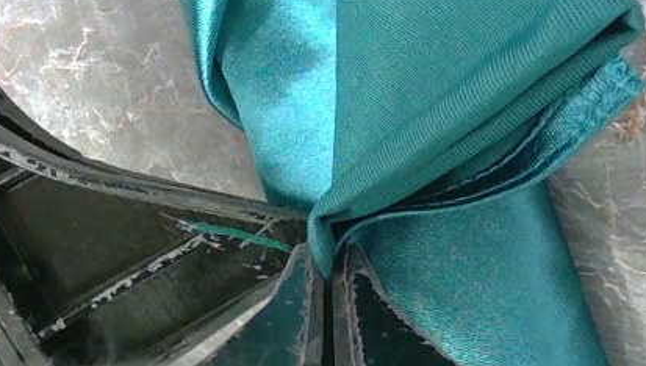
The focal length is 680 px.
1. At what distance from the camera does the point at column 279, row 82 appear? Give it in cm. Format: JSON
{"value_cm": 16.8}
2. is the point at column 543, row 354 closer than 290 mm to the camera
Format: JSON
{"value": true}
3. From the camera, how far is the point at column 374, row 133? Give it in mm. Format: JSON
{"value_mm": 134}
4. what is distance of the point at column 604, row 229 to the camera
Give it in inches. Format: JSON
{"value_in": 5.7}
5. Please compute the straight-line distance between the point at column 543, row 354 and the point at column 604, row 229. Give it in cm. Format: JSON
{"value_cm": 3.0}
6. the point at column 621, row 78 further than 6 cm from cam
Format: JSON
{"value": true}
